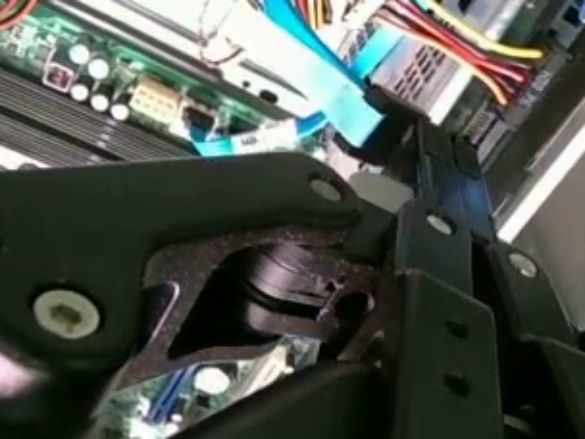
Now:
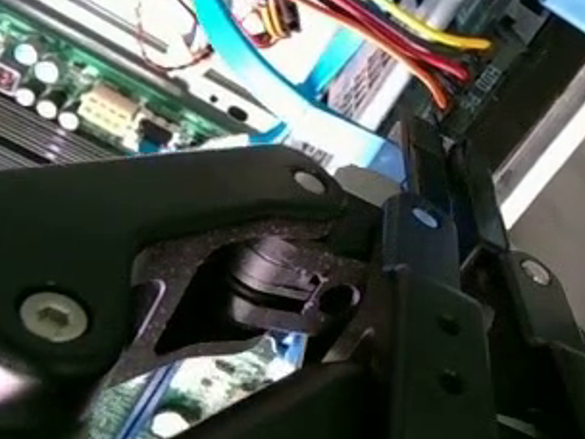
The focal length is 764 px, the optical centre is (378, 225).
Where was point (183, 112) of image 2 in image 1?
[221, 98]
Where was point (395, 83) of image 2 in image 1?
[458, 82]
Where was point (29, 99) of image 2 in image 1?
[83, 94]
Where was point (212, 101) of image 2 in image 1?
[245, 86]
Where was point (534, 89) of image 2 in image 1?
[571, 84]
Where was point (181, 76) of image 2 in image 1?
[221, 66]
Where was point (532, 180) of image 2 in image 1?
[568, 154]
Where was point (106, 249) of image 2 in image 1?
on the gripper
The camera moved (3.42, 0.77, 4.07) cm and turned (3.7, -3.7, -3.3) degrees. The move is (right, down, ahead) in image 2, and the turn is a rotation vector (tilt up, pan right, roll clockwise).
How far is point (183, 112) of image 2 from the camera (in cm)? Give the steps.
Match in image 1: (221, 98)
Lens distortion: small
Corrected for the turn = (221, 98) rotated by (-3.7, 3.7, 3.3) degrees = (279, 142)
Disparity in x = 279 − 183 = 96 px
Pixels from centre = 279 − 378 = -99 px
Depth = (focal length × move right − pixels from centre × move ahead) ÷ disparity = (764 × 3.42 − (-99) × 4.07) ÷ 96 = (2612.88 − (-402.93)) ÷ 96 = 3015.81 ÷ 96 = 31.4 cm
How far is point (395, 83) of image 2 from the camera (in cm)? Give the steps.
Match in image 1: (458, 82)
Lens distortion: small
Corrected for the turn = (458, 82) rotated by (-3.7, 3.7, 3.3) degrees = (514, 138)
Disparity in x = 514 − 395 = 119 px
Pixels from centre = 514 − 378 = 136 px
Depth = (focal length × move right − pixels from centre × move ahead) ÷ disparity = (764 × 3.42 − 136 × 4.07) ÷ 119 = (2612.88 − 553.52) ÷ 119 = 2059.36 ÷ 119 = 17.3 cm
